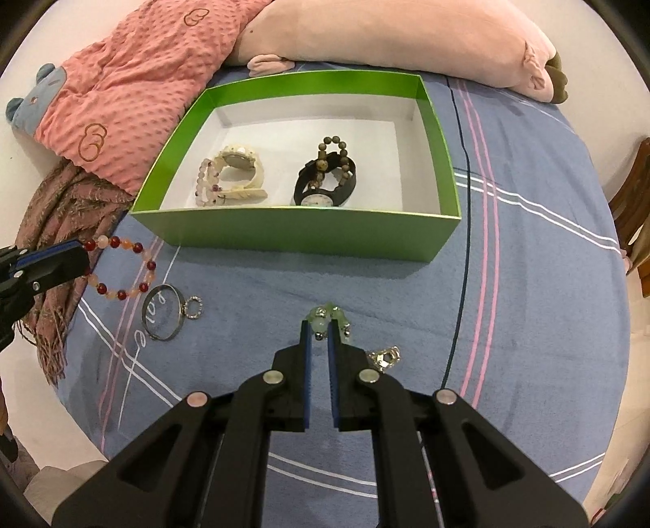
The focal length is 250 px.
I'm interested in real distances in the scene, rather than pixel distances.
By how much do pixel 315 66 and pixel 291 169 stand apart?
0.283 m

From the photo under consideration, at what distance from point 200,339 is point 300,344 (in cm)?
15.1

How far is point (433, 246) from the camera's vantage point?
179mm

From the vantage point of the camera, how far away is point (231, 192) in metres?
0.237

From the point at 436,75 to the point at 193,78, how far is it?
1.489ft

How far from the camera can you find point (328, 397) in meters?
0.178

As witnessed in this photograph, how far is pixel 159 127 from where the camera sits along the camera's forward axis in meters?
0.285

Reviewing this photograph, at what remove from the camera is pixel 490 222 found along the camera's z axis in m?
0.214

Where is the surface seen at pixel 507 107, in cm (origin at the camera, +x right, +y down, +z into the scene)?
(33.6, -28.6, 28.6)

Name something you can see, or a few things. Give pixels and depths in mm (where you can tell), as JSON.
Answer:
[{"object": "pale pink beaded bracelet", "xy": [202, 179]}, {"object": "small silver ring", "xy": [195, 307]}, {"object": "white floor", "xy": [40, 399]}, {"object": "blue striped sheet", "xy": [528, 284], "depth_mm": 185}, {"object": "brown wooden bead bracelet", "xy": [325, 179]}, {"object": "thin silver bangle", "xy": [163, 313]}]

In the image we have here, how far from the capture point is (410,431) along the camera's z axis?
0.173ft

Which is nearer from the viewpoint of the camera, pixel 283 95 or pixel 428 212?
pixel 428 212

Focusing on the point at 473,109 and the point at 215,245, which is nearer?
the point at 215,245

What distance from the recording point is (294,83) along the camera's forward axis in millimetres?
243

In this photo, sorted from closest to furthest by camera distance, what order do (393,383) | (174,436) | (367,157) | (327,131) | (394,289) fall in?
(174,436) < (393,383) < (394,289) < (367,157) < (327,131)

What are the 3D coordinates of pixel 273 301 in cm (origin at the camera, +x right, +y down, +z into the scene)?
(-4.1, 3.1, 21.2)

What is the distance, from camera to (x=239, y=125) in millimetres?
307

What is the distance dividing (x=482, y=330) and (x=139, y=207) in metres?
0.335
